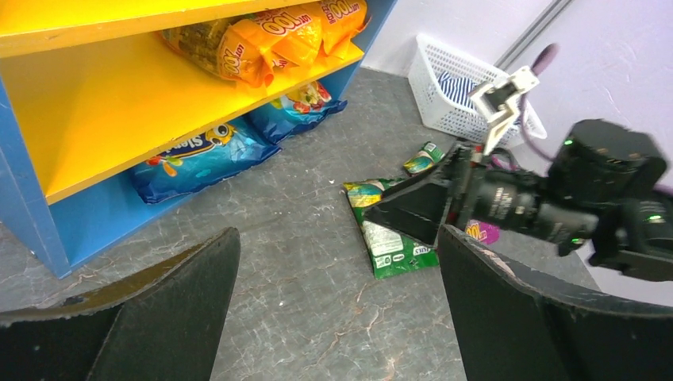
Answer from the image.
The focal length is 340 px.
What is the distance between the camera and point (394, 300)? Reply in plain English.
The camera is 50.0 cm from point (394, 300).
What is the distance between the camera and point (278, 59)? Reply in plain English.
The camera is 41.4 cm from point (278, 59).
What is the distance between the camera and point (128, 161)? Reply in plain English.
The camera is 29.3 cm from point (128, 161).
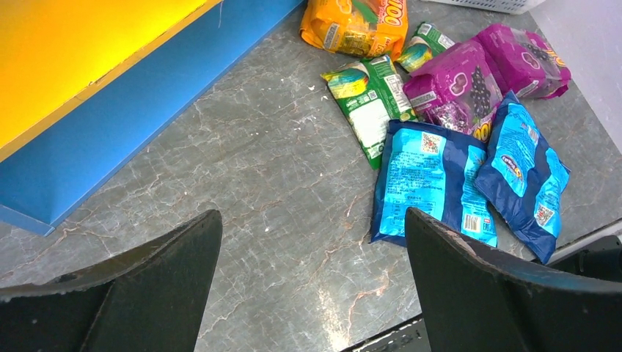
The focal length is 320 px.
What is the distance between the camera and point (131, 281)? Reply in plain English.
The camera is 7.6 cm from point (131, 281).
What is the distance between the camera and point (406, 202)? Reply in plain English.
The camera is 41.8 cm from point (406, 202).
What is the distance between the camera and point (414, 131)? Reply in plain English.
The camera is 43.6 cm from point (414, 131).
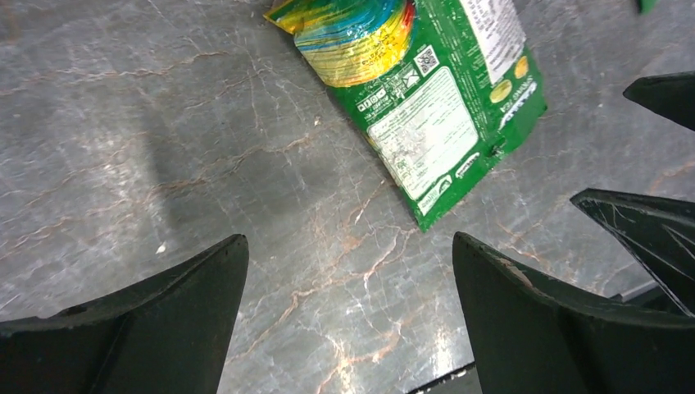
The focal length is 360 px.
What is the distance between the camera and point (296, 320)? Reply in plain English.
The camera is 22.1 cm from point (296, 320).
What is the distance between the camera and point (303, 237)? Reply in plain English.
The camera is 21.1 cm from point (303, 237).
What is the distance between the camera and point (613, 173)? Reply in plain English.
The camera is 31.2 cm from point (613, 173).
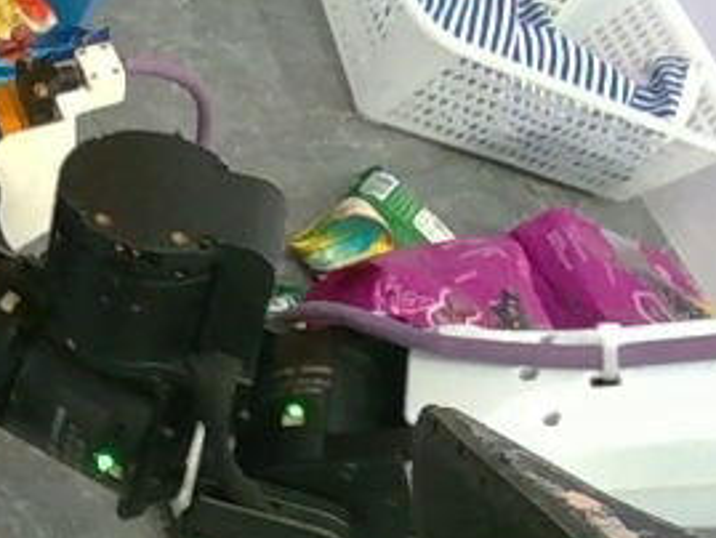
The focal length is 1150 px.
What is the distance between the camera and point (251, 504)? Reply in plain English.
The camera is 35.4 cm from point (251, 504).
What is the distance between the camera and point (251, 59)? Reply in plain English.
The camera is 81.6 cm from point (251, 59).
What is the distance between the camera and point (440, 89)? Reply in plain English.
The camera is 81.5 cm from point (440, 89).
